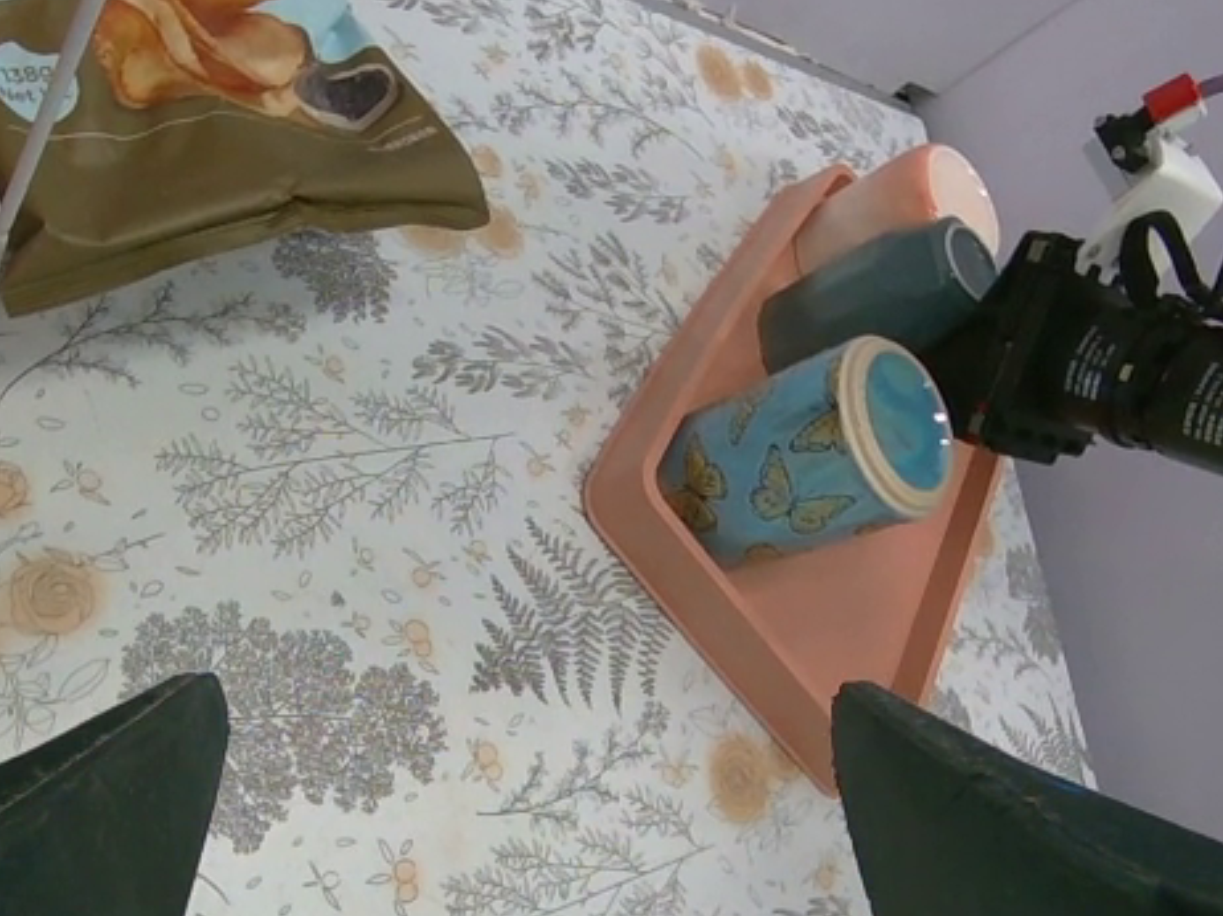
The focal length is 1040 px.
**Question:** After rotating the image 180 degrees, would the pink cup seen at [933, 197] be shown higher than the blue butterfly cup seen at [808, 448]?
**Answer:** no

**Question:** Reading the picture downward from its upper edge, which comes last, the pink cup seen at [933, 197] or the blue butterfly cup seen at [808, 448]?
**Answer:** the blue butterfly cup

